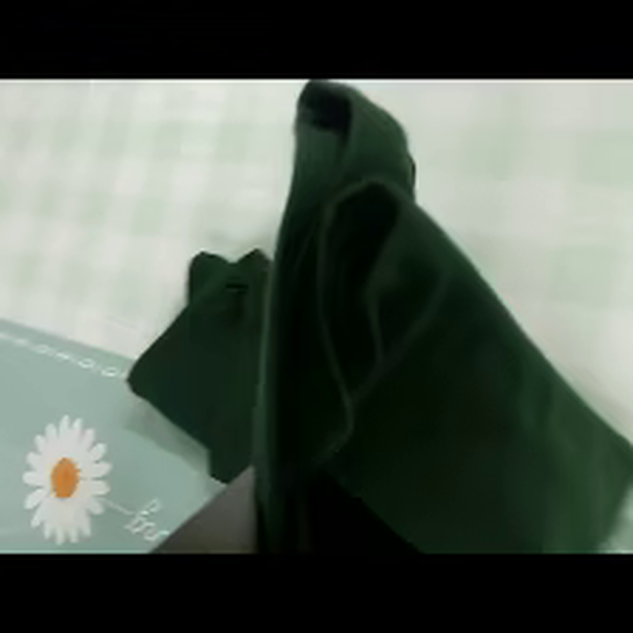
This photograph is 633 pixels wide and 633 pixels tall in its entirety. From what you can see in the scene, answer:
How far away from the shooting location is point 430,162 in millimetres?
479

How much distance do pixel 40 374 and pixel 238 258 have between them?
0.820 ft

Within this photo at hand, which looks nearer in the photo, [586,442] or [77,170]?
[586,442]

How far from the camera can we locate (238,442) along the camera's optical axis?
0.49 meters

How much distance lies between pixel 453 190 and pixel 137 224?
1.005ft

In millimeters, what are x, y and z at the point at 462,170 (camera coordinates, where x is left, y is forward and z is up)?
(-134, 465, 130)

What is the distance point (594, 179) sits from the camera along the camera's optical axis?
41.5 cm

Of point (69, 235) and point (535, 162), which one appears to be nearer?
point (535, 162)

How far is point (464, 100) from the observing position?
0.47 m

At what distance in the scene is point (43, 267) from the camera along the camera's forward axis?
2.259 ft

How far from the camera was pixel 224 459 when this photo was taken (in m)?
0.49

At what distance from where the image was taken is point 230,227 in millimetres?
565

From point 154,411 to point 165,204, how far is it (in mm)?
196

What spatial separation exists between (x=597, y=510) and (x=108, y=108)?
1.906 feet

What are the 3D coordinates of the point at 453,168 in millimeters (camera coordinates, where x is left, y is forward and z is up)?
(-129, 469, 133)

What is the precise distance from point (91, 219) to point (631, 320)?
19.59 inches

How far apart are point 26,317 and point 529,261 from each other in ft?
1.66

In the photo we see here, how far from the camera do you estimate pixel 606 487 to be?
0.38 m

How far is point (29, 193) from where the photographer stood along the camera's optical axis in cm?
72.3

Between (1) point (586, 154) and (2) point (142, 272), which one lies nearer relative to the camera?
(1) point (586, 154)

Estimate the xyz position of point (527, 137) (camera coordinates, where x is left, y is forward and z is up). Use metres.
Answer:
(-0.172, 0.443, 0.147)
